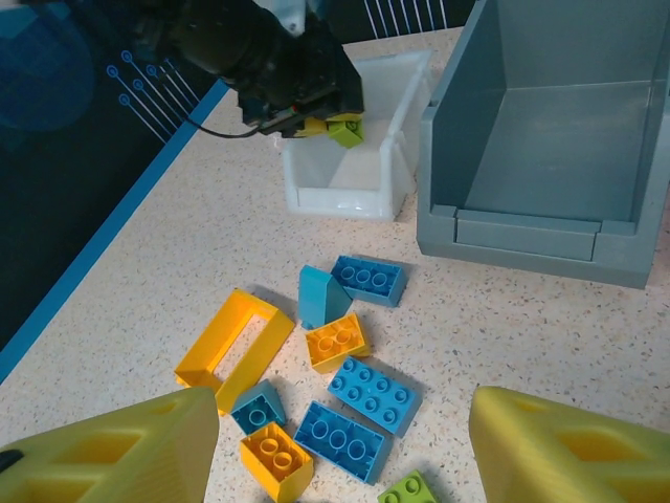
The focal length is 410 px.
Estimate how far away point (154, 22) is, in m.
0.24
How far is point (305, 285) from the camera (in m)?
0.35
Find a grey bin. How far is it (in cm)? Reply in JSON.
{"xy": [534, 236], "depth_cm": 27.8}
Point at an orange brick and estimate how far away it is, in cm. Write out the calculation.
Pixel: (336, 342)
Edge pixels: (327, 324), (343, 360)
Span in the image = √((343 - 327)² + (360 - 324)²) = 39 px
Actual span ≈ 3.4 cm
Distance from the camera = focal length · actual span / span in the image = 410 · 3.4 / 39 = 35.7 cm
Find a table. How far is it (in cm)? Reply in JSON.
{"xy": [586, 346], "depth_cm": 27.8}
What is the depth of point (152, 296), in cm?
49.4
